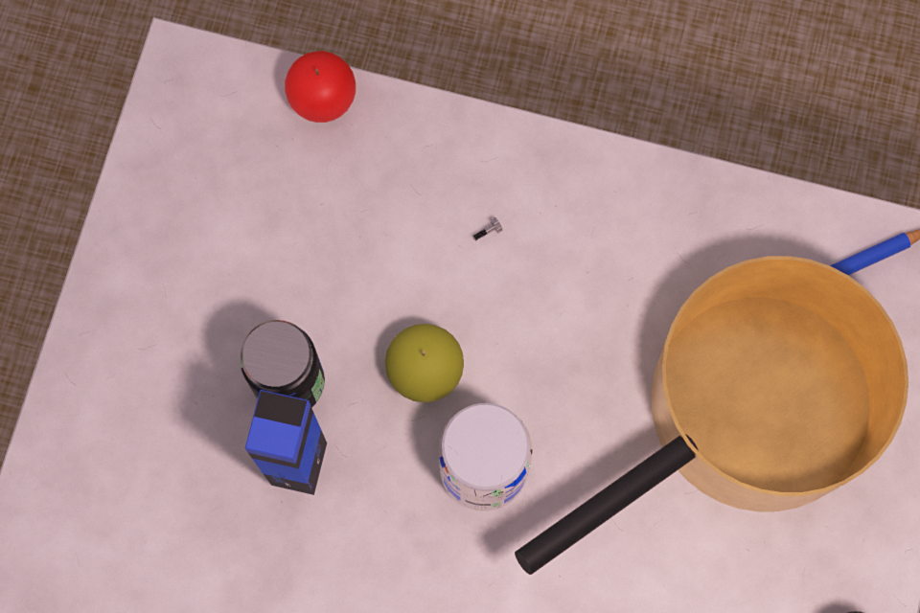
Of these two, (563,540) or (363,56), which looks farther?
(363,56)

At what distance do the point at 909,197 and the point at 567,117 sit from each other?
0.489m

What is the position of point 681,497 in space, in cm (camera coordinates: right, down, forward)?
(19.2, 16.5, 149.0)

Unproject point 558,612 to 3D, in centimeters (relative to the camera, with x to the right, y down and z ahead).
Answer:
(8.4, 26.0, 146.6)

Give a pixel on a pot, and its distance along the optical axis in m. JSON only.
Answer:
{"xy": [761, 396], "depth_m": 1.508}

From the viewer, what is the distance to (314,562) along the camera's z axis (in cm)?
147.7

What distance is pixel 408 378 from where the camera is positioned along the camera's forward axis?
146.0 centimetres

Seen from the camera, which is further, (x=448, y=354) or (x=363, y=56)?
(x=363, y=56)

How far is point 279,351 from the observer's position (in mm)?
1408

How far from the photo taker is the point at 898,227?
5.089 feet

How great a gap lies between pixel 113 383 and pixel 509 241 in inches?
14.66

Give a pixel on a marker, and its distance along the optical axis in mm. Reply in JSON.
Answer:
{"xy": [877, 253], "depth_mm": 1530}

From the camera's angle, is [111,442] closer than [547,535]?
No

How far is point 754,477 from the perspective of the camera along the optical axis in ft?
4.890

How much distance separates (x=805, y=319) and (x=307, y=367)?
0.448 meters

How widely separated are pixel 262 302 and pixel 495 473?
11.44 inches

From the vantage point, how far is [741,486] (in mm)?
1377

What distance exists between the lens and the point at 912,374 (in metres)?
1.517

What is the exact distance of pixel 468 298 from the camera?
1535 mm
